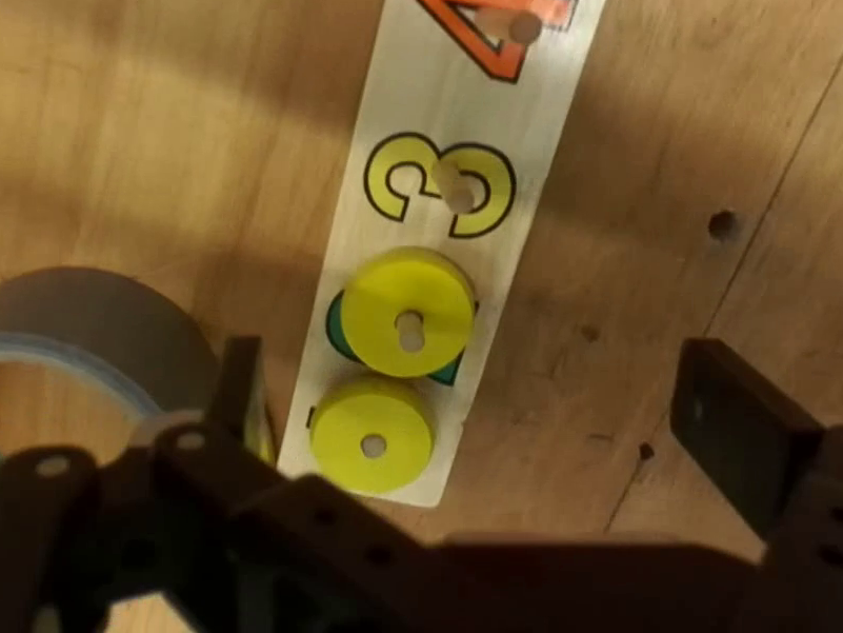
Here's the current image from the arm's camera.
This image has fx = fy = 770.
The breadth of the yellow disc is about 1.5 inches.
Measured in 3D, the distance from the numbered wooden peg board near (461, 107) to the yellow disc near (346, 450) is 4.1 inches.
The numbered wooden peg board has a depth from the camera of 8.4 inches.
